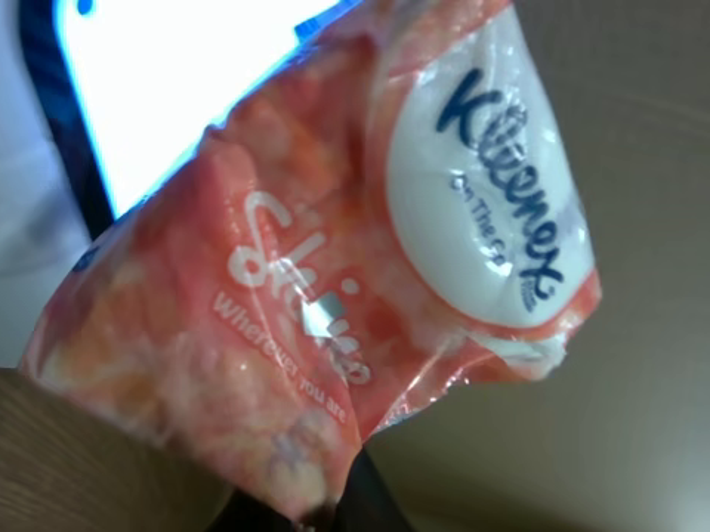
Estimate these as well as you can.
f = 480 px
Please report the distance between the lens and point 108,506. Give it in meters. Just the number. 0.315
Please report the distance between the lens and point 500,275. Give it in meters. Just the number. 0.074
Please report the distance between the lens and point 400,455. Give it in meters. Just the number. 0.545
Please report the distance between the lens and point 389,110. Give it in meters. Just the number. 0.066
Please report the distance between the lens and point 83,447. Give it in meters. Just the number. 0.256
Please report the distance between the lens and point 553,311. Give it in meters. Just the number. 0.077
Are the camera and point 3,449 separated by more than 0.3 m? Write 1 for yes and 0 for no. 0
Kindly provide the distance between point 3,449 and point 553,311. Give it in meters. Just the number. 0.215
